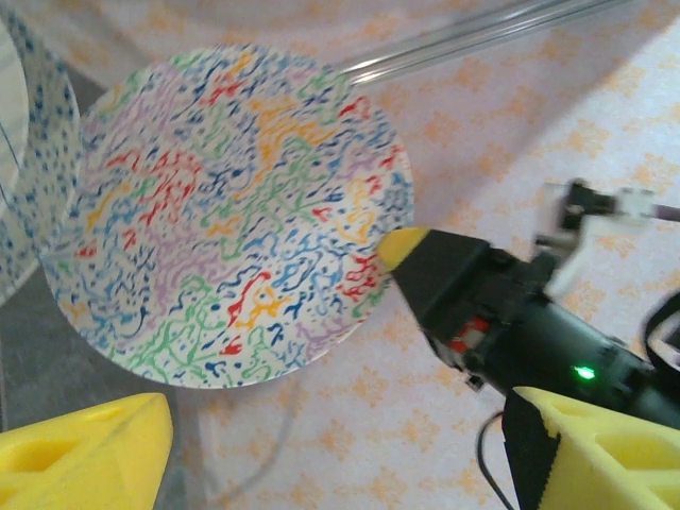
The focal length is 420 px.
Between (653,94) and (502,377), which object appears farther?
(653,94)

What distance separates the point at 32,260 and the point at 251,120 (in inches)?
6.55

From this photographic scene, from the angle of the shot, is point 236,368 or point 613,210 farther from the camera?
point 236,368

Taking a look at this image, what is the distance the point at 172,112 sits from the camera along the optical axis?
0.998ft

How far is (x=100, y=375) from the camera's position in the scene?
1.650 feet

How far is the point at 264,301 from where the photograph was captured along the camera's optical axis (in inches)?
10.59

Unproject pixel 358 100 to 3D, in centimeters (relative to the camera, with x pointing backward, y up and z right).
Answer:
(-30.5, 11.4, 1.7)

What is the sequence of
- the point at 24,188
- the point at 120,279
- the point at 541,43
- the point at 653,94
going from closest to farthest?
the point at 24,188, the point at 120,279, the point at 653,94, the point at 541,43

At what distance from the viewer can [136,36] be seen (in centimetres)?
53.8

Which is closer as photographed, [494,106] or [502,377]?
[502,377]

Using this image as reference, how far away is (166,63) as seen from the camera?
0.313 m

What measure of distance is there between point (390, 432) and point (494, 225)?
33.1 centimetres

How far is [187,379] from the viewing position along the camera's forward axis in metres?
0.250

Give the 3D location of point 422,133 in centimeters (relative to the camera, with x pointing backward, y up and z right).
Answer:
(-63.9, 18.8, 13.4)

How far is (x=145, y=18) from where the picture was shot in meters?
0.514

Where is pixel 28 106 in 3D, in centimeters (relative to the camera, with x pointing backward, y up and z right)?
(-21.4, 7.7, -15.9)

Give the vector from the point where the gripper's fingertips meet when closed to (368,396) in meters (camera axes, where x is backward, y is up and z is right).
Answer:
(-0.518, -0.172, 0.048)

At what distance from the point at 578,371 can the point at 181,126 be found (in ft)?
0.949

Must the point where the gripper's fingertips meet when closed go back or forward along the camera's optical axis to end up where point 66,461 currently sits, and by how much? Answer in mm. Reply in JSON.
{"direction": "back", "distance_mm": 30}

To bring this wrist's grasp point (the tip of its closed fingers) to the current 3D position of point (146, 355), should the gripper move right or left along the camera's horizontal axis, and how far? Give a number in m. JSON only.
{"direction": "left", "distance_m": 0.117}

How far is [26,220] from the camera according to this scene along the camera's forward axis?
220 mm

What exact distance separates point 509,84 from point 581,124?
116 millimetres

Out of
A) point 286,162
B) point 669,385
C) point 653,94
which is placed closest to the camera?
point 669,385

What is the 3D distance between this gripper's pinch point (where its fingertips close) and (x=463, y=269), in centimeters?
14.9

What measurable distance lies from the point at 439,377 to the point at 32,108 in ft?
1.773

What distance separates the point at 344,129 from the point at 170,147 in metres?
0.126

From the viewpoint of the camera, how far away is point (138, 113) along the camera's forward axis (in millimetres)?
302
